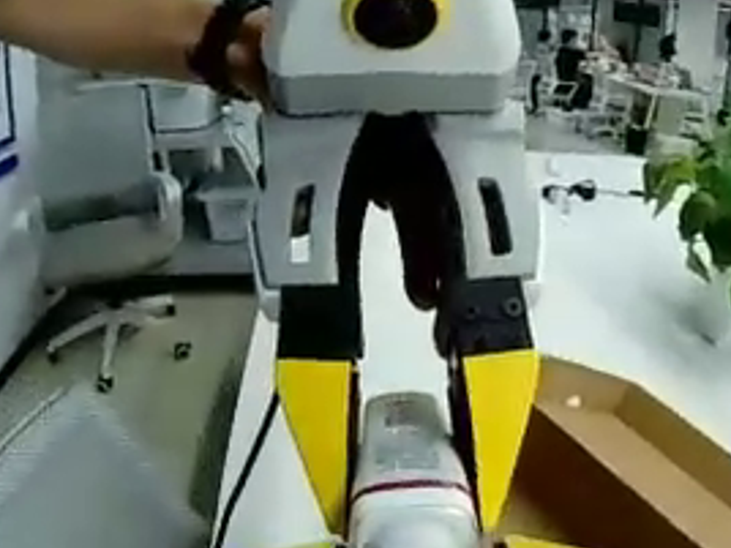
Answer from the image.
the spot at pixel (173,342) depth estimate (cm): 217
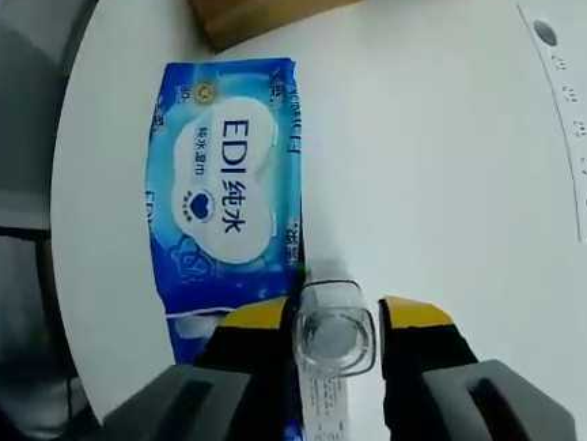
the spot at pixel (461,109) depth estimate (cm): 20
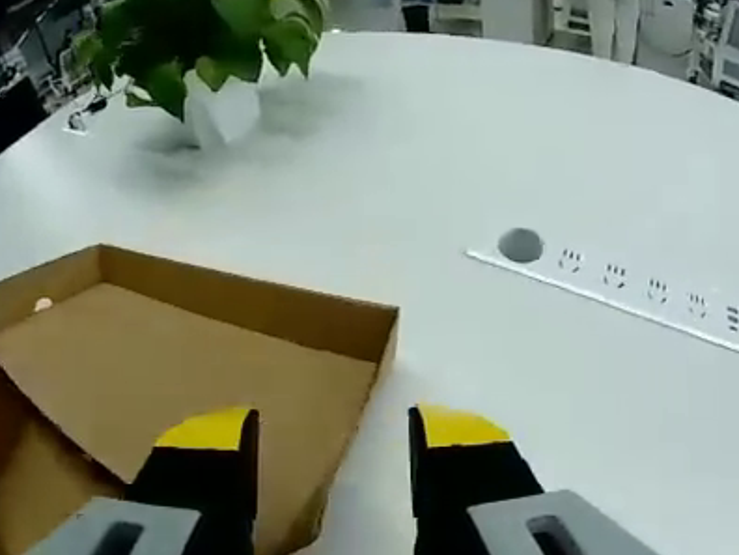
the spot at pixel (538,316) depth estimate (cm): 27
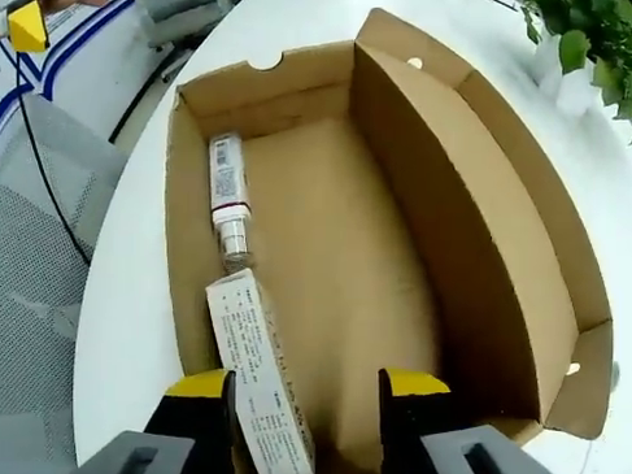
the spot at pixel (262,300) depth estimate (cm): 14
